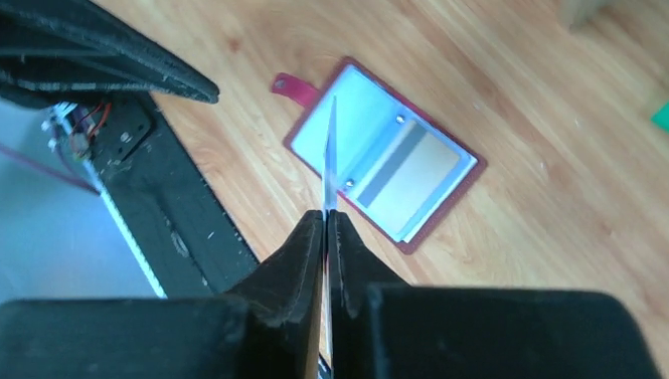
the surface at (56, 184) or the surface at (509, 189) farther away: the surface at (56, 184)
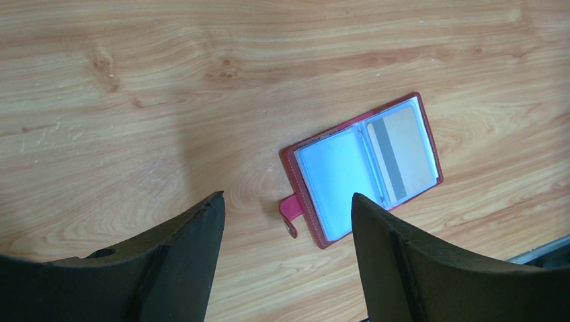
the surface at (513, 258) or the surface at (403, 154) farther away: the surface at (513, 258)
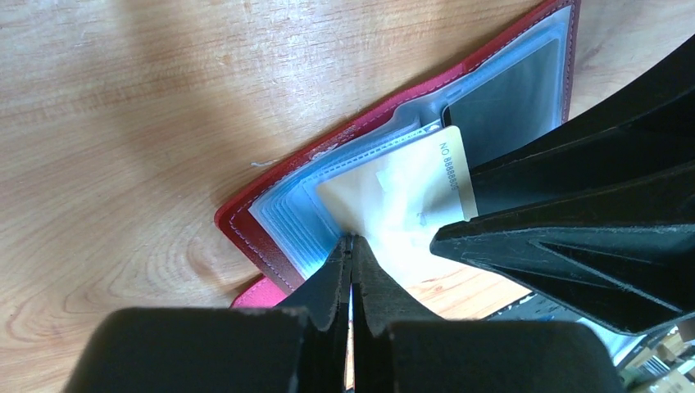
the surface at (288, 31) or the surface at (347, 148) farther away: the surface at (347, 148)
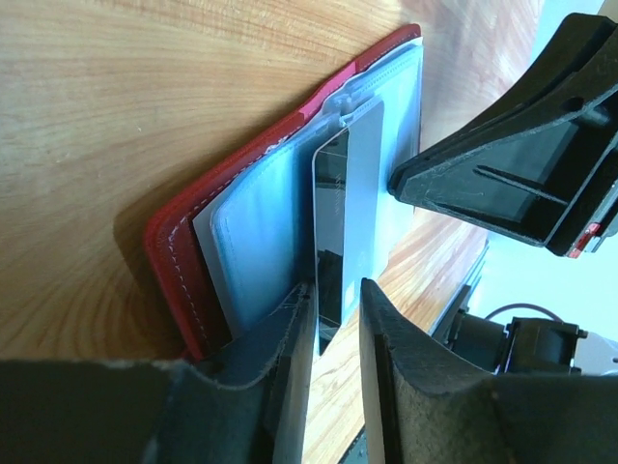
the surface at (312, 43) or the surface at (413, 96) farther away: the surface at (413, 96)
